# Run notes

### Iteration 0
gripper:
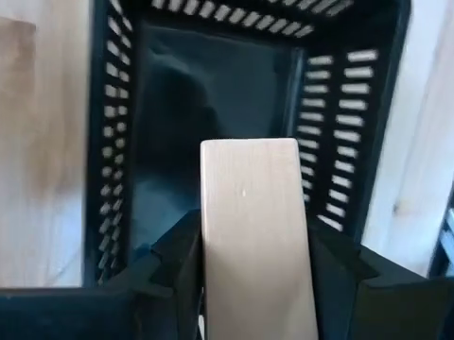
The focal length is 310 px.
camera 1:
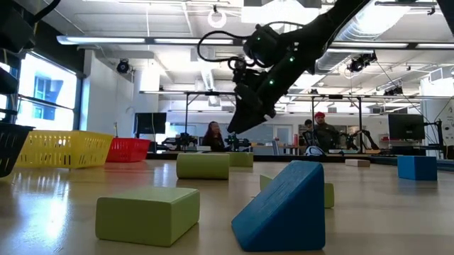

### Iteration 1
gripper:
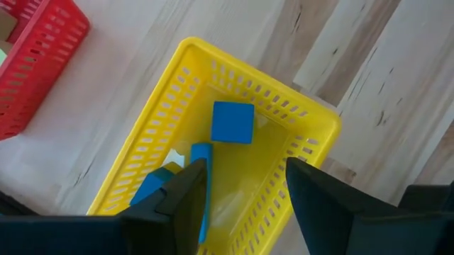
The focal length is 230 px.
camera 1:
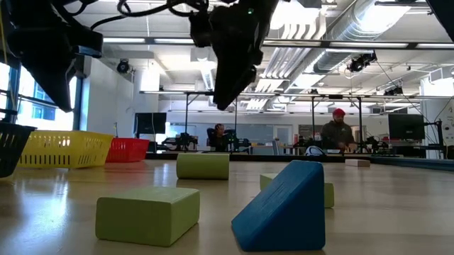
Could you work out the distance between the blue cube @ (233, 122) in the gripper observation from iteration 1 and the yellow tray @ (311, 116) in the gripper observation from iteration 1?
Best guess: 2.2 inches.
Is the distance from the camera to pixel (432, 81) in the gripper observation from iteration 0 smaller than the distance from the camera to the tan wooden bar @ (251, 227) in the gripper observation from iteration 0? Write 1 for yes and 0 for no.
0
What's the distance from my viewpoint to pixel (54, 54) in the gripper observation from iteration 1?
Somewhere near 7.4 inches.
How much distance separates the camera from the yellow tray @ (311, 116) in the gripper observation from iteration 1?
Around 5.9 inches.
